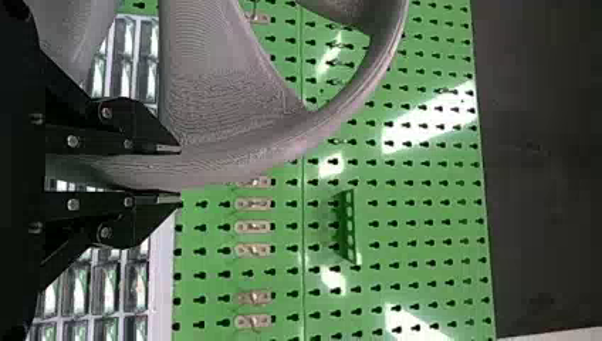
Could you estimate how far point x=398, y=56 is from the camera (mm)?

About 806 millimetres.

Which is more close to camera, point x=500, y=208 or point x=220, y=316?

Point x=220, y=316.

What's the 3D distance point x=324, y=310 to point x=220, y=316 (mm)?

About 226 millimetres.

